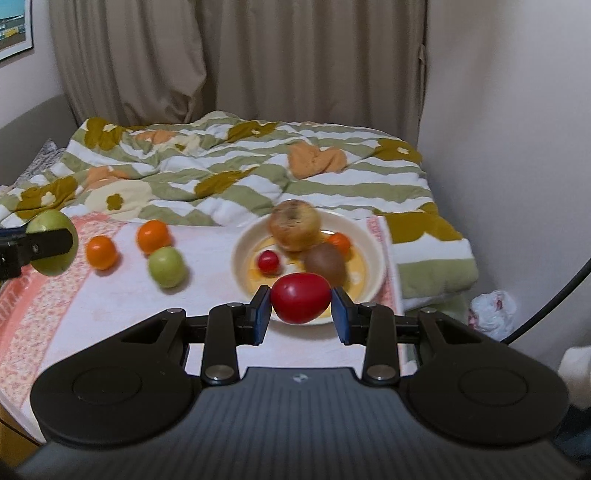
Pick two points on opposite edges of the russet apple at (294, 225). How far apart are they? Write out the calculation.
Physical size ≈ 6.8 cm
Edges: (273, 238), (318, 212)
Apparent size = sqrt((318 - 273)^2 + (238 - 212)^2) = 52 px
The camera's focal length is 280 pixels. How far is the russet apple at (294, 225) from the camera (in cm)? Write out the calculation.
Depth = focal length * physical size / apparent size = 280 * 6.8 / 52 = 36.6 cm
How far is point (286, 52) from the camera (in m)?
1.185
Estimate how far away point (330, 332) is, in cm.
30.1
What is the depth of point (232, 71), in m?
1.238
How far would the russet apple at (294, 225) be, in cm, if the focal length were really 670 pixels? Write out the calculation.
Depth = focal length * physical size / apparent size = 670 * 6.8 / 52 = 87.6 cm
